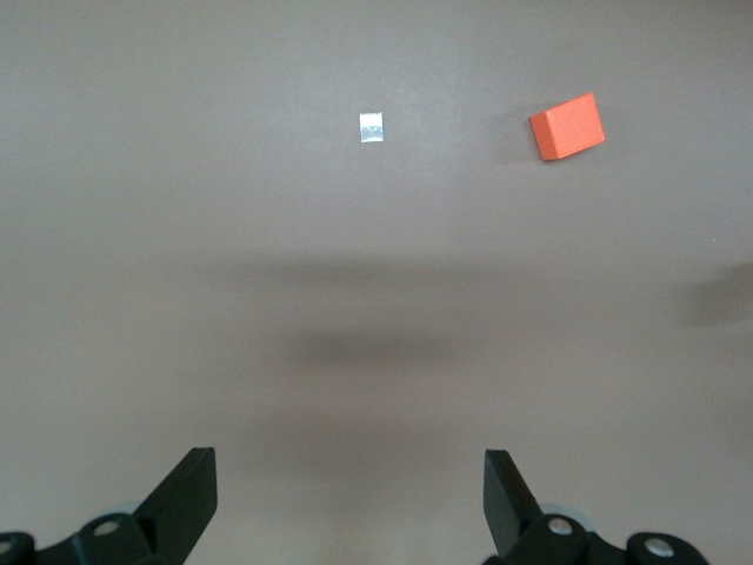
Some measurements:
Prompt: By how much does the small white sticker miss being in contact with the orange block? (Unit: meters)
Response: 0.155

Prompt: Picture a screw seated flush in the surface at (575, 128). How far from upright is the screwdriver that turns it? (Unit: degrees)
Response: 1

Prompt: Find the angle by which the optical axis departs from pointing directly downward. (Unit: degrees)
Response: 12

